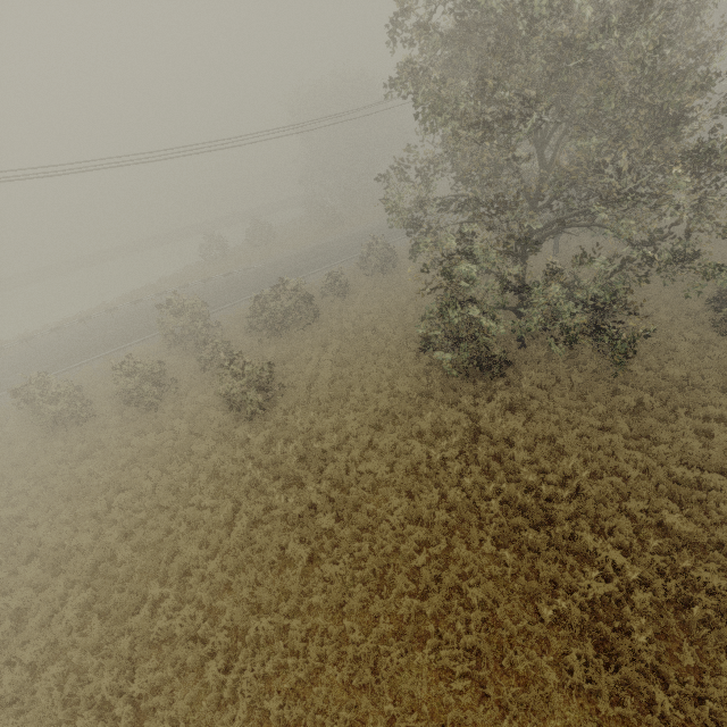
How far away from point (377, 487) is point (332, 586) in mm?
3540

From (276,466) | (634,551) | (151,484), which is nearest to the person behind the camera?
(634,551)

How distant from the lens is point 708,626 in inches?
324

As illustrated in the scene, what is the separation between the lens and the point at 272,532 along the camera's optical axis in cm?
1157

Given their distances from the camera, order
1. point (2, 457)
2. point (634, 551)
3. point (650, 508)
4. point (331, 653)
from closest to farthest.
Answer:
point (331, 653) < point (634, 551) < point (650, 508) < point (2, 457)

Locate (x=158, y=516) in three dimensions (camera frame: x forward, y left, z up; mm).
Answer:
(12703, 7165, -5339)

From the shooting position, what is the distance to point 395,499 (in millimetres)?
11945

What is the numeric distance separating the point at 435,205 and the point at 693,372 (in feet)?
40.8

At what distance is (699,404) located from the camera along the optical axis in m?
12.9

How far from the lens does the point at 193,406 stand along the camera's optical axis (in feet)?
59.9

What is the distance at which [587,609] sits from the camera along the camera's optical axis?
8.60 m

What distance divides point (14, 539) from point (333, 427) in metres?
12.2

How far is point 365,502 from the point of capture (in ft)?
40.0

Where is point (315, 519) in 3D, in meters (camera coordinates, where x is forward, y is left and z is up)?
(11.62, 1.54, -4.99)

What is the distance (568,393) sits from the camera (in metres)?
14.8

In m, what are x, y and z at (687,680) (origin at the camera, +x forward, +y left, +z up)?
(7.55, -6.74, -6.60)

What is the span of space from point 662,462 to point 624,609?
521cm

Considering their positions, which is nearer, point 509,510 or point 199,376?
point 509,510

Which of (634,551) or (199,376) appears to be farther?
(199,376)

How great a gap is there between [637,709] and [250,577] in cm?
928

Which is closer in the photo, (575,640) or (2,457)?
(575,640)

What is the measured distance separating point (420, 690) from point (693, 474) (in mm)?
9642
